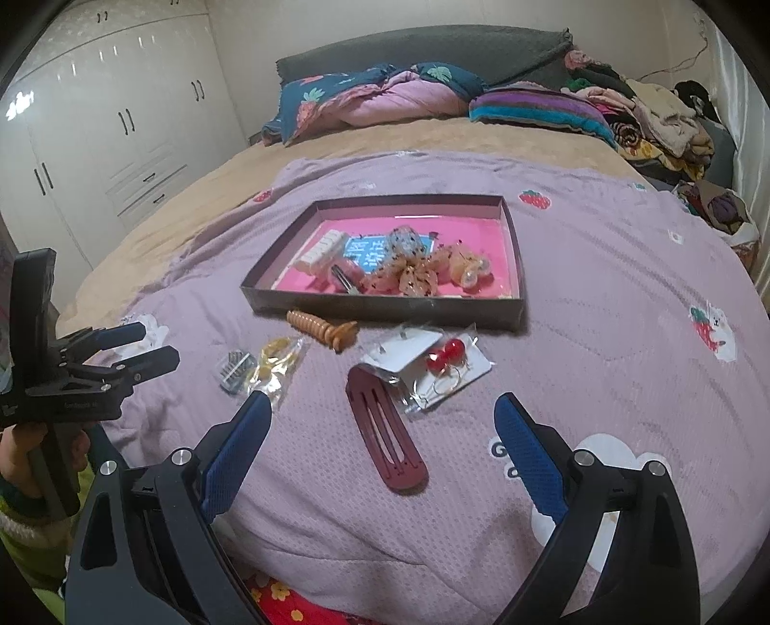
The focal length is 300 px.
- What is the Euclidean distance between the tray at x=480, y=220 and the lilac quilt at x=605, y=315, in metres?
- About 0.233 m.
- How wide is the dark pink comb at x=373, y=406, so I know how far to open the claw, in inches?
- About 1.3 in.
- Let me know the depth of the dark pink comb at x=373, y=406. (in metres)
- About 0.223 m.
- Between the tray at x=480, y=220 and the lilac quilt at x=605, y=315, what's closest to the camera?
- The lilac quilt.
